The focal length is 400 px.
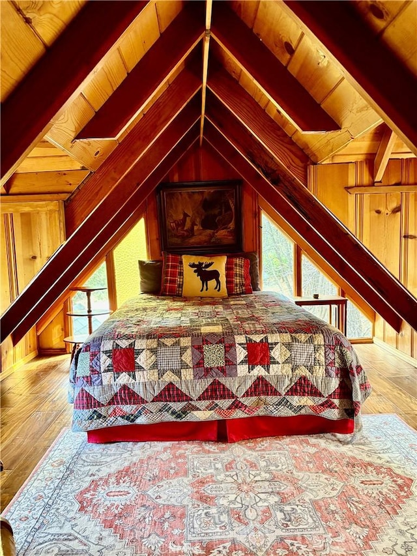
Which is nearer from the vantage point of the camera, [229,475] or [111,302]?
[229,475]

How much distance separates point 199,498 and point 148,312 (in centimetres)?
144

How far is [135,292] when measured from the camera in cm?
454

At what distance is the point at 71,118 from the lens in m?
1.73

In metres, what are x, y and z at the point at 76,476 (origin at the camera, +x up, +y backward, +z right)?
(-1.01, -2.06, -0.67)

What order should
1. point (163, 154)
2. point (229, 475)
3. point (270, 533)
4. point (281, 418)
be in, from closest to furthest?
point (270, 533)
point (229, 475)
point (281, 418)
point (163, 154)

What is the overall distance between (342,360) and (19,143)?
6.55 ft

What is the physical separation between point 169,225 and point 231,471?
9.50 ft

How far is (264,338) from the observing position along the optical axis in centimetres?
238

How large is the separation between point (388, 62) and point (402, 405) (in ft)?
7.66

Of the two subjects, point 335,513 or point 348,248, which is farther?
point 348,248

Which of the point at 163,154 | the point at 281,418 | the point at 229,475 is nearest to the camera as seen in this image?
the point at 229,475

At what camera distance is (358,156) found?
3783 millimetres

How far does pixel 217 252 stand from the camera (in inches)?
176

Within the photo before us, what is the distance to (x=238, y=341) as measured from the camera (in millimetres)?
2367

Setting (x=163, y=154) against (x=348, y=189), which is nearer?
(x=163, y=154)

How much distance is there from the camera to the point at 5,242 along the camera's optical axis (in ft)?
12.7

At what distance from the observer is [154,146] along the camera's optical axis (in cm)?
313

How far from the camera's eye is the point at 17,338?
3.32 m

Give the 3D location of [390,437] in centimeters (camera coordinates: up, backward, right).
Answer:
(-92, -233, 105)

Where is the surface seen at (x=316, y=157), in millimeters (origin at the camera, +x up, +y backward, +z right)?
(747, -2500, 668)

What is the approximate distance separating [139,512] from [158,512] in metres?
0.08

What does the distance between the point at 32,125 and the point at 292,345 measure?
178 cm
